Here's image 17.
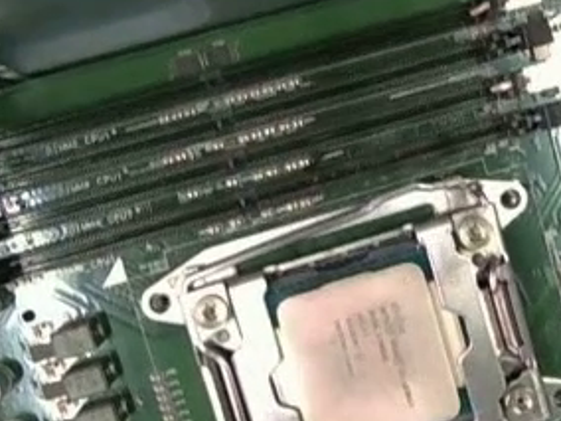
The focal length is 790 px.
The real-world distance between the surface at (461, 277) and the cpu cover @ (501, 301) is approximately 1.2 cm.
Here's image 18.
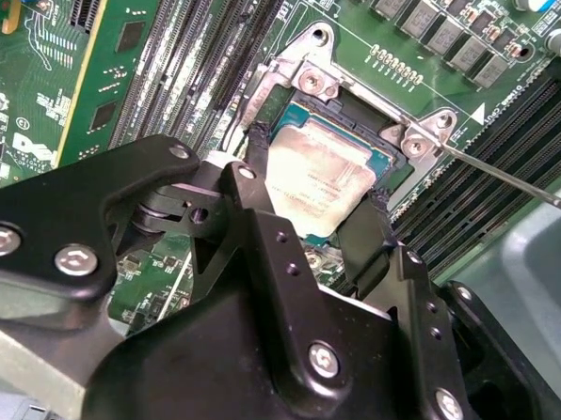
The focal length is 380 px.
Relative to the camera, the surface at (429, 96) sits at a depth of 13.4 cm.
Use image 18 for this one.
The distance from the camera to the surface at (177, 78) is 13.1 cm.
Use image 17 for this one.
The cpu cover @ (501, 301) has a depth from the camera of 19.8 cm.
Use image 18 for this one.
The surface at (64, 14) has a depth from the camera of 12.3 cm.
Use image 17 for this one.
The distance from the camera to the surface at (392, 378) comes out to 19.9 cm.
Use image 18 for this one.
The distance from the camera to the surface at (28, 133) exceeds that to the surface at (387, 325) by 6.1 cm.
